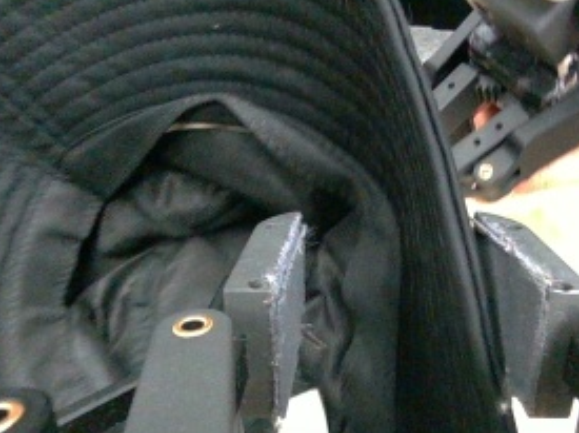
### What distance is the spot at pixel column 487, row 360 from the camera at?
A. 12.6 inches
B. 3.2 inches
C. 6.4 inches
B.

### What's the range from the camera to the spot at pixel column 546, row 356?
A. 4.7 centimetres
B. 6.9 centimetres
B.

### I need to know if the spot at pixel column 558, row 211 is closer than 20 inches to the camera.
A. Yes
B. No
A.

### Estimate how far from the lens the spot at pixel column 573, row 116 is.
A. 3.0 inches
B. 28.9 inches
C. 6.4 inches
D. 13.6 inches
C.

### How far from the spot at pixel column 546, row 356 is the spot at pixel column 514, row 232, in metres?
0.025 metres

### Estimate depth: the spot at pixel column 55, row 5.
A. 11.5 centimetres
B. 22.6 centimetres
B.

